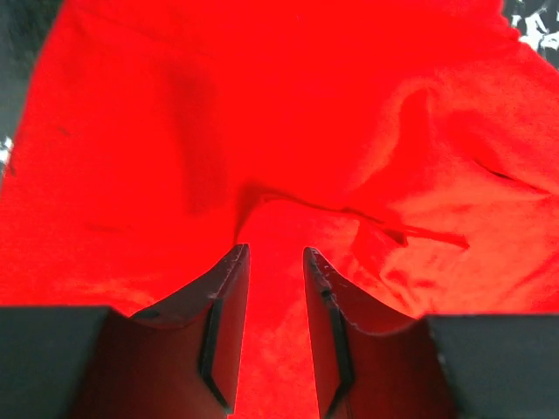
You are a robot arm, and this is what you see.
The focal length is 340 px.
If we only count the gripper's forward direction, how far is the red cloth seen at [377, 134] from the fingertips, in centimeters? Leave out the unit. 6
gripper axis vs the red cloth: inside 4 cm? no
